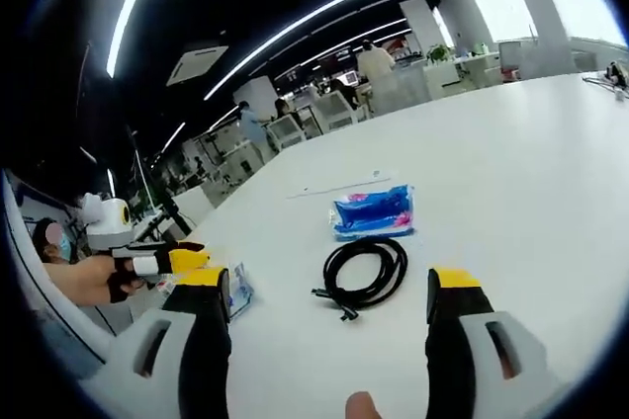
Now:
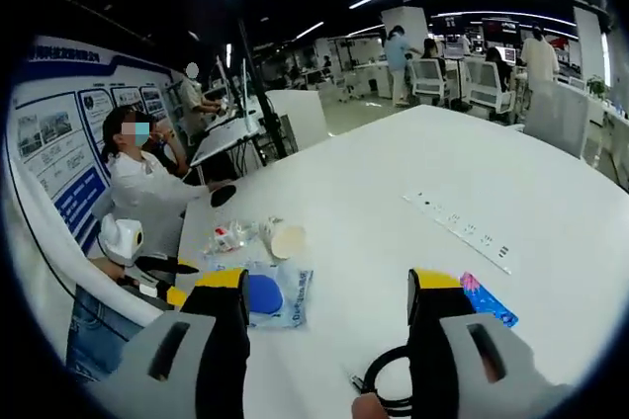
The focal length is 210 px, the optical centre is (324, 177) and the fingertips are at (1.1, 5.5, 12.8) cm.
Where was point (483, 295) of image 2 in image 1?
[373, 196]
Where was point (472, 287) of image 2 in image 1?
[361, 198]
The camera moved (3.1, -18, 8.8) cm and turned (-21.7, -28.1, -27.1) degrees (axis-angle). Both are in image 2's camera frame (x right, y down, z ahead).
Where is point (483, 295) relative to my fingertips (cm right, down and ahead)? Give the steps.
Match in image 1: (373, 196)
Lens distortion: too large to triangulate
Depth ~ 19.5 cm
Right of the camera ~ 22.5 cm
Down from the camera ~ 16.8 cm
From the fingertips = (right, down, depth) - fingertips = (22.5, 16.8, 19.5) - (1.1, 5.5, 12.8) = (21.4, 11.3, 6.7) cm
Between the fingers? no
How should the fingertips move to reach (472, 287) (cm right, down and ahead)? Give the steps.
Match in image 1: (361, 198)
Lens distortion: too large to triangulate
Depth ~ 21.4 cm
Right of the camera ~ 21.3 cm
Down from the camera ~ 15.8 cm
From the fingertips = (right, down, depth) - fingertips = (21.3, 15.8, 21.4) - (1.1, 5.5, 12.8) = (20.2, 10.3, 8.6) cm
Between the fingers? no
